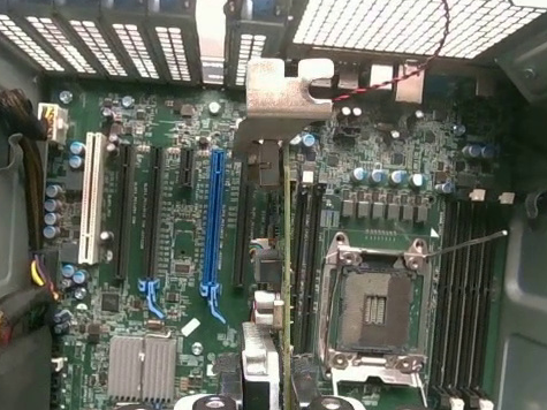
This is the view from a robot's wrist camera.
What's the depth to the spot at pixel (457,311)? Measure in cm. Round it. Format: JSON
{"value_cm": 32}
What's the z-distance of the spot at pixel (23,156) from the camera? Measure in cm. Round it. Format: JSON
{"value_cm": 27}
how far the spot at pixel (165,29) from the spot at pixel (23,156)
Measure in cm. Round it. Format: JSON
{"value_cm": 13}
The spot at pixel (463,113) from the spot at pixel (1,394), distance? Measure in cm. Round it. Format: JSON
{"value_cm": 33}
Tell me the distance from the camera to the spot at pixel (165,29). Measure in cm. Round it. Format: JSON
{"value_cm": 22}
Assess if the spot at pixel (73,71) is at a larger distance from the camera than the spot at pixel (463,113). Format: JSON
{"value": false}
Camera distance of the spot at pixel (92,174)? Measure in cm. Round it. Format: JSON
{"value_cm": 29}
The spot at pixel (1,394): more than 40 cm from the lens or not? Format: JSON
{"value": false}
